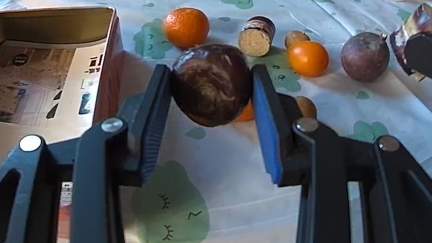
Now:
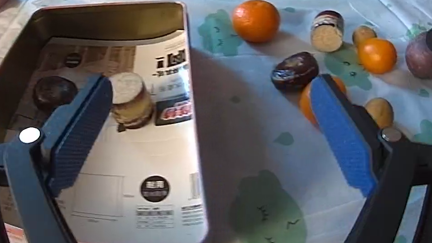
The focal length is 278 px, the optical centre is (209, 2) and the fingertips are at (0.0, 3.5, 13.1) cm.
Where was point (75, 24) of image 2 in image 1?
[25, 28]
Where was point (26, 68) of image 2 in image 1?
out of view
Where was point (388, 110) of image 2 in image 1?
[308, 107]
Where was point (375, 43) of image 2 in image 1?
[304, 45]
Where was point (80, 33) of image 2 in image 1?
[29, 37]
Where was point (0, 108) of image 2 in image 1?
out of view
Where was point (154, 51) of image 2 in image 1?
[90, 52]
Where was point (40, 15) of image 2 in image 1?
out of view
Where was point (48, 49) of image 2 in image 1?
[1, 50]
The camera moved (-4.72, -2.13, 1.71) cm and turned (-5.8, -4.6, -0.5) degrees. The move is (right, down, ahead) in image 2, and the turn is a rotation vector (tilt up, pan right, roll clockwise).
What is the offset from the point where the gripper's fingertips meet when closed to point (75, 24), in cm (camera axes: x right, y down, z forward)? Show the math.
In image 1: (25, 28)
Lens distortion: too large to triangulate
Depth ~ 24.4 cm
Right of the camera ~ -12.9 cm
Down from the camera ~ 2.1 cm
From the fingertips = (right, down, depth) - fingertips = (-12.9, 2.1, 24.4) - (0.0, 3.5, 13.1) = (-12.9, -1.4, 11.3) cm
Would the fingertips close on that exact spot? no
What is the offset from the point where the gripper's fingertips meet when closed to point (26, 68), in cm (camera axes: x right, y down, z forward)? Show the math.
In image 1: out of view, so can't triangulate
Depth ~ 20.2 cm
Right of the camera ~ -16.3 cm
Down from the camera ~ 5.9 cm
From the fingertips = (right, down, depth) - fingertips = (-16.3, 5.9, 20.2) - (0.0, 3.5, 13.1) = (-16.3, 2.4, 7.1) cm
Would the fingertips close on that exact spot? no
